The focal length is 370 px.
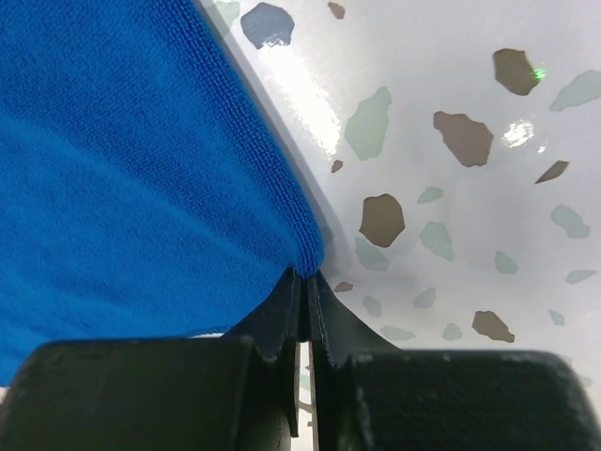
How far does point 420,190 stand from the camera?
12.1cm

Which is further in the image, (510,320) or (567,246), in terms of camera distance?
(510,320)

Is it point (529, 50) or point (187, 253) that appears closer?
point (529, 50)

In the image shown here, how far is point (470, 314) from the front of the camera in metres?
0.14

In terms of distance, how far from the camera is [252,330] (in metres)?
0.08

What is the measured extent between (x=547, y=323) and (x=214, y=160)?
135 millimetres

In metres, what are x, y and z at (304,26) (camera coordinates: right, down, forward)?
(-0.001, -0.058, 0.104)

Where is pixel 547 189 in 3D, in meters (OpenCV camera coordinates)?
(0.072, -0.013, 0.110)

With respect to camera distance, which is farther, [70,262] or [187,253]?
[70,262]

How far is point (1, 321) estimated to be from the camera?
0.715ft

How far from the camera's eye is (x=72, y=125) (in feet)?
0.45

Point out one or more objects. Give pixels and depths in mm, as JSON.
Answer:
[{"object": "blue towel", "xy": [122, 178], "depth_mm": 144}]

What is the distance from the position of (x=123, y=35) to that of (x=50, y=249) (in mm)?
116

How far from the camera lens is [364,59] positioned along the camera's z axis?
0.10m

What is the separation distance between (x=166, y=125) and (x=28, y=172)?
7.5 centimetres

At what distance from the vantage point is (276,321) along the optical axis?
8.8cm

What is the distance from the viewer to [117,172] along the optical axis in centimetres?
14.3

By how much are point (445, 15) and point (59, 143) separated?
14.3cm
